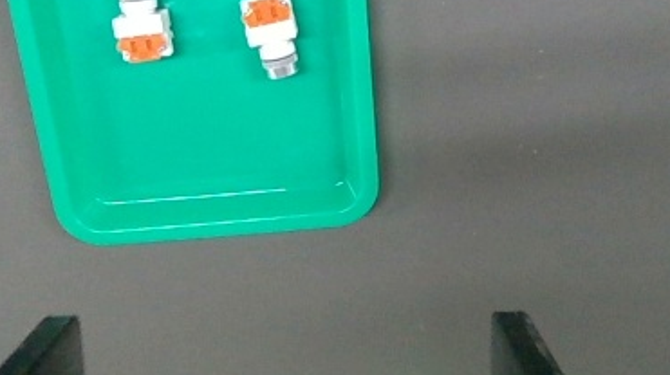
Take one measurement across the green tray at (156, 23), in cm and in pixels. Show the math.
Physical span ≈ 26.2 cm
Endpoints: (16, 35), (365, 6)
Apparent span = √((365 - 16)² + (35 - 6)²) = 350 px
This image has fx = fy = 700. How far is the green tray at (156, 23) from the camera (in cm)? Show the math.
Depth = focal length · physical span / apparent span = 700 · 26.2 / 350 = 52.4 cm
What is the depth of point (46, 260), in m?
0.61
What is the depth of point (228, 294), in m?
0.62
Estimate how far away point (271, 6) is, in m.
0.52
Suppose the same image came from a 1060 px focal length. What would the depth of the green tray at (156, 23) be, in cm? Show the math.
Depth = focal length · physical span / apparent span = 1060 · 26.2 / 350 = 79.3 cm
